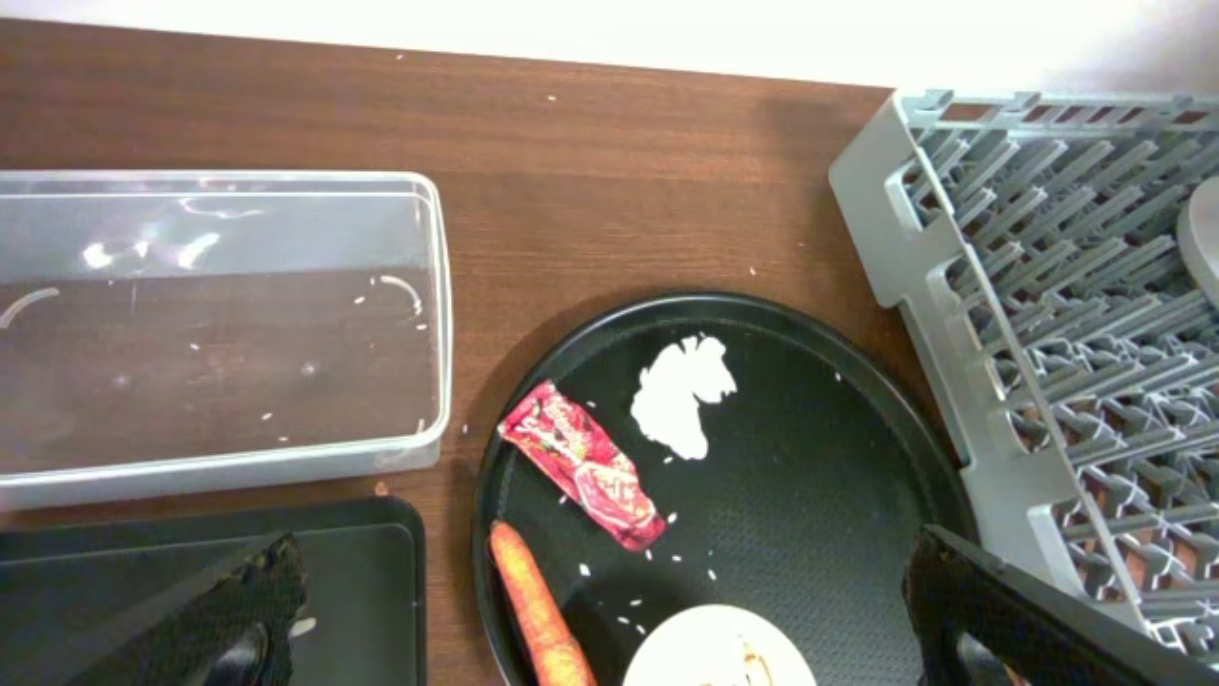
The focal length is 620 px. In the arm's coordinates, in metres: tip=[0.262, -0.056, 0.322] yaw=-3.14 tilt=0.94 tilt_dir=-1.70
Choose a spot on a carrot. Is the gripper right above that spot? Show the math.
Carrot: pixel (536, 610)
Going straight down, the gripper lands at: (513, 635)
Offset right in the image ~ 0.012 m
Offset up in the image ~ 0.013 m
Image right, in the arm's axes = (cos(yaw), sin(yaw)) = (cos(-3.14), sin(-3.14)) = (-1.000, -0.002)
Image up, in the arm's axes = (-sin(yaw), cos(yaw)) = (0.002, -1.000)
Move = offset right * image right + offset up * image up = 0.012 * (-1.000, -0.002) + 0.013 * (0.002, -1.000) = (-0.012, -0.013) m
Goal = tip + move = (0.262, -0.056) + (-0.012, -0.013) = (0.250, -0.069) m
Length of the move = sqrt((-0.012)**2 + (-0.013)**2) = 0.018 m
Lined up (within 0.02 m)? 0.018 < 0.02, so yes
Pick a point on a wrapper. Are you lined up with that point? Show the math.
Wrapper: pixel (587, 464)
Going straight down, the gripper lands at: (513, 635)
Offset right in the image ~ 0.041 m
Offset up in the image ~ 0.107 m
Image right, in the arm's axes = (cos(yaw), sin(yaw)) = (cos(-3.14), sin(-3.14)) = (-1.000, -0.002)
Image up, in the arm's axes = (-sin(yaw), cos(yaw)) = (0.002, -1.000)
Move = offset right * image right + offset up * image up = 0.041 * (-1.000, -0.002) + 0.107 * (0.002, -1.000) = (-0.041, -0.107) m
Goal = tip + move = (0.262, -0.056) + (-0.041, -0.107) = (0.221, -0.163) m
Length of the move = sqrt((-0.041)**2 + (-0.107)**2) = 0.115 m
Lined up (within 0.02 m)? 0.115 >= 0.02, so no
